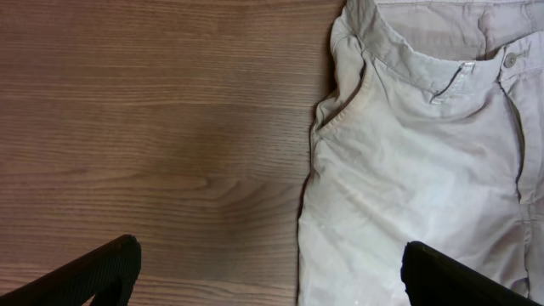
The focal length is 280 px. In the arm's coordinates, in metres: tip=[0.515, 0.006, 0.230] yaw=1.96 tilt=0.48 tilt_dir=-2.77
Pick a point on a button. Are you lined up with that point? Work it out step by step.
Button: at (511, 58)
Going straight down, the gripper lands at: (269, 187)
Gap right in the picture ≈ 0.290 m
Gap up in the picture ≈ 0.159 m
Picture right, in the arm's axes = (cos(yaw), sin(yaw)) = (cos(1.96), sin(1.96)) = (-0.379, 0.925)
Picture up, in the arm's axes = (-sin(yaw), cos(yaw)) = (-0.925, -0.379)
Move = gap right × picture right + gap up × picture up = 0.290 × (-0.379, 0.925) + 0.159 × (-0.925, -0.379) = (-0.257, 0.208) m
Target = tip + move = (0.515, 0.006) + (-0.257, 0.208) = (0.258, 0.214) m
Distance to move = √((-0.257)² + 0.208²) = 0.331 m
Lined up (within 0.02 m)? 0.331 ≥ 0.02, so no
